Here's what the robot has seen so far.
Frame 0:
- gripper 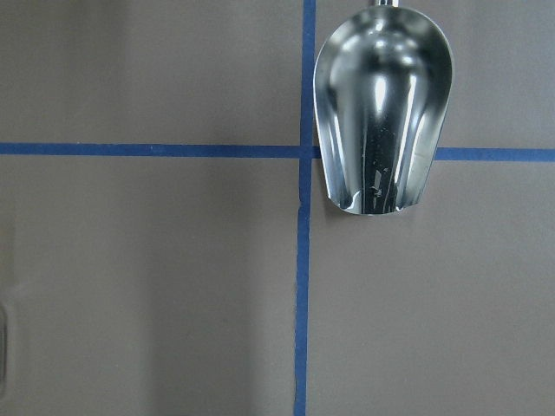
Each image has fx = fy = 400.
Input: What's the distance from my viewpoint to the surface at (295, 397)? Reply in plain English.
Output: Roughly 32.4 cm.
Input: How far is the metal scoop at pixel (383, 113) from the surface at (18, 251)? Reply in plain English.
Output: About 31.3 cm, straight-line.
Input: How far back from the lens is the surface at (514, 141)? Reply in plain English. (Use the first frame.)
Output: It's roughly 31.4 cm from the lens.
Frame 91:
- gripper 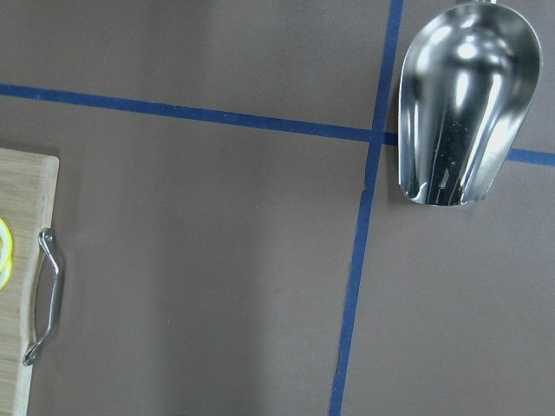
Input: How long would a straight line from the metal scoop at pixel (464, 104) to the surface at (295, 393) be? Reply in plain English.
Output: About 27.0 cm.
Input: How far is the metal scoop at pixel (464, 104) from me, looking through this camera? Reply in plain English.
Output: Depth: 29.4 cm.
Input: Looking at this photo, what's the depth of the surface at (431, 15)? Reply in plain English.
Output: Roughly 32.2 cm.
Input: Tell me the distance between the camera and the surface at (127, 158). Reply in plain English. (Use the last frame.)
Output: The depth is 34.0 cm.
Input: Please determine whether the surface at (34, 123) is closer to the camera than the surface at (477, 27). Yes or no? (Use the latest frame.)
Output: No.
